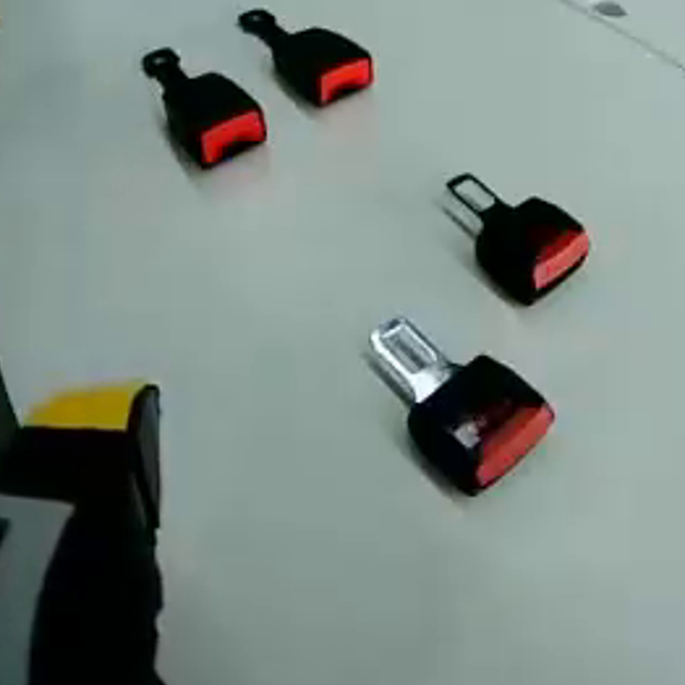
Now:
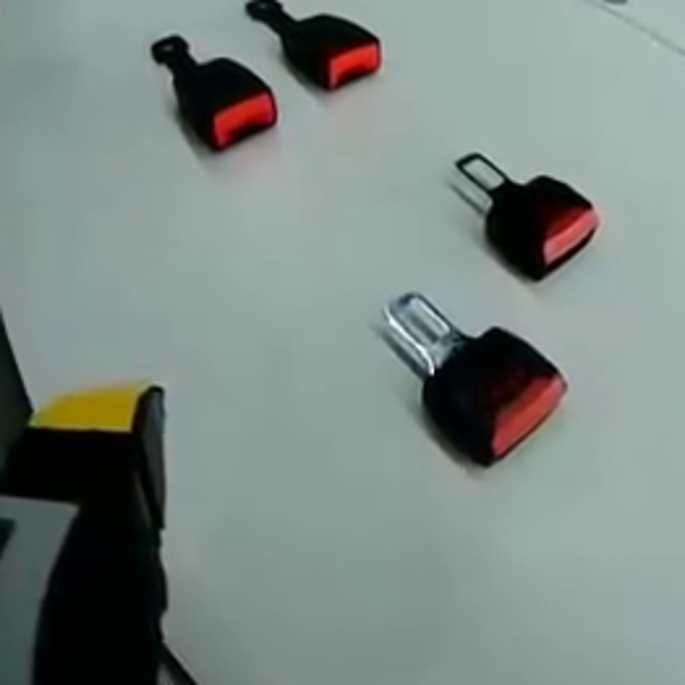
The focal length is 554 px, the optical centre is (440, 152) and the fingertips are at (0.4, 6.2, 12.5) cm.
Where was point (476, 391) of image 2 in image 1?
[463, 420]
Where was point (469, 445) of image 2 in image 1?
[455, 475]
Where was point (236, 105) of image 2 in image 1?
[226, 122]
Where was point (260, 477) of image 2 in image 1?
[245, 501]
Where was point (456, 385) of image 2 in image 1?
[442, 414]
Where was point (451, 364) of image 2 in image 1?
[437, 392]
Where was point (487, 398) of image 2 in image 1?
[473, 427]
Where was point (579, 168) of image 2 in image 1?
[572, 183]
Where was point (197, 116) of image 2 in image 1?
[186, 132]
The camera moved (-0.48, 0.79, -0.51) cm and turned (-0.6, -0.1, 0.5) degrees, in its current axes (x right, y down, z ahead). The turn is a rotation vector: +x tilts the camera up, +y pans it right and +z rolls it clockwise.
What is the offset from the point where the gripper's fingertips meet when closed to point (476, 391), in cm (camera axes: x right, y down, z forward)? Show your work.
Same point in image 1: (463, 420)
Lens distortion: too large to triangulate
Estimated depth ≈ 21.0 cm
Right of the camera ≈ 1.5 cm
Down from the camera ≈ 9.7 cm
Offset = (right, down, depth) - fingertips = (1.5, 9.7, 21.0) - (0.4, 6.2, 12.5) = (1.1, 3.5, 8.5) cm
Is that point where the fingertips would close? no
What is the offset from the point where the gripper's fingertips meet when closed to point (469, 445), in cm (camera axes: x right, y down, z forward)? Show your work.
Same point in image 1: (455, 475)
Lens distortion: too large to triangulate
Estimated depth ≈ 20.6 cm
Right of the camera ≈ 1.2 cm
Down from the camera ≈ 12.1 cm
Offset = (right, down, depth) - fingertips = (1.2, 12.1, 20.6) - (0.4, 6.2, 12.5) = (0.8, 5.9, 8.1) cm
Is that point where the fingertips would close? no
